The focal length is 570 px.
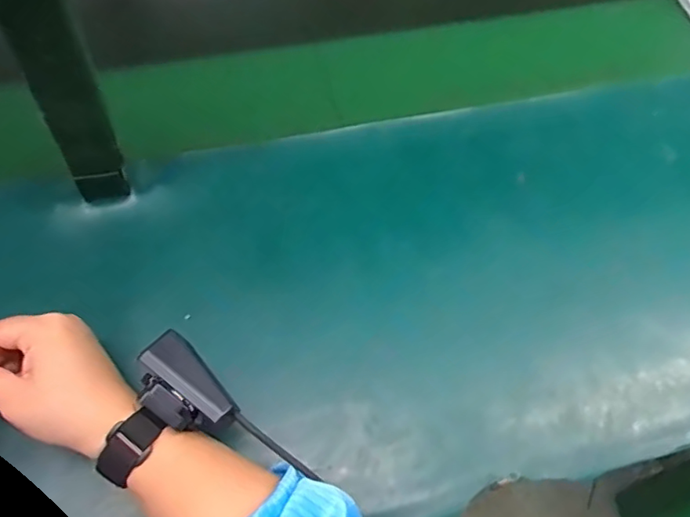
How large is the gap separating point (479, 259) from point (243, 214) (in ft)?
0.670

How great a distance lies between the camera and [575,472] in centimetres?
42.0

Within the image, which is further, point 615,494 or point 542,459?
point 615,494

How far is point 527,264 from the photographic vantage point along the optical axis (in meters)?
0.503

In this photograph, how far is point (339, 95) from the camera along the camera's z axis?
599 millimetres

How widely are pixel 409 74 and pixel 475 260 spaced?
8.76 inches

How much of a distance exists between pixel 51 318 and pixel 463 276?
1.043ft

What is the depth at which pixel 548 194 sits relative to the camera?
541 mm

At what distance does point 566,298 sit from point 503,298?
0.055 metres

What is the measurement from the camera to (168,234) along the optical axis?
458 millimetres

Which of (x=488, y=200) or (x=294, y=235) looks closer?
(x=294, y=235)

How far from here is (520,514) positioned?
103.3 cm

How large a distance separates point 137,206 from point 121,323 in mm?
97

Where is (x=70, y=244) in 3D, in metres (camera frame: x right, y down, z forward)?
(-0.218, -0.012, 0.437)

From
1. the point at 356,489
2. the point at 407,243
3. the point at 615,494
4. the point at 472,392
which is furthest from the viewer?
the point at 615,494

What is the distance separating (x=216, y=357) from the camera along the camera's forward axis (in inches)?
16.87

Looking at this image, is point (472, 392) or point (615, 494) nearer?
point (472, 392)

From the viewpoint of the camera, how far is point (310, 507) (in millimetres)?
324

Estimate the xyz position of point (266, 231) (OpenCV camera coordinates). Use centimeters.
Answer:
(-6.6, -2.3, 47.2)

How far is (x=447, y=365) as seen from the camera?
455 millimetres

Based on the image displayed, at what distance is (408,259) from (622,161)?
0.800 feet

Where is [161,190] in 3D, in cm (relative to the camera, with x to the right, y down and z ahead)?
(-15.3, -5.7, 46.5)

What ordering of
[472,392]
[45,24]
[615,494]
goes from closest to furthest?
[45,24], [472,392], [615,494]
